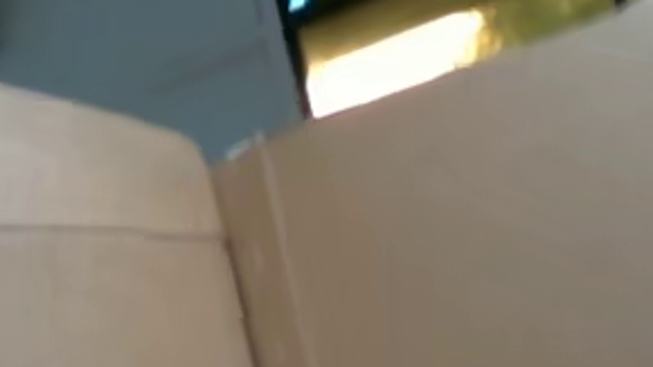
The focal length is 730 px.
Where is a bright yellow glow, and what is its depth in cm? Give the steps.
Position in the image: (390, 61)
Opposite edges: (309, 95), (478, 33)
Size in the image = √((478 - 309)² + (95 - 33)²) = 180 px
Physical size ≈ 70.9 cm
Distance = focal length × physical size / size in the image = 730 × 70.9 / 180 = 287.5 cm
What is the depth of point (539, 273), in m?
0.79
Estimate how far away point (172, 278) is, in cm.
87.1
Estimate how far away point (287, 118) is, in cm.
278.3
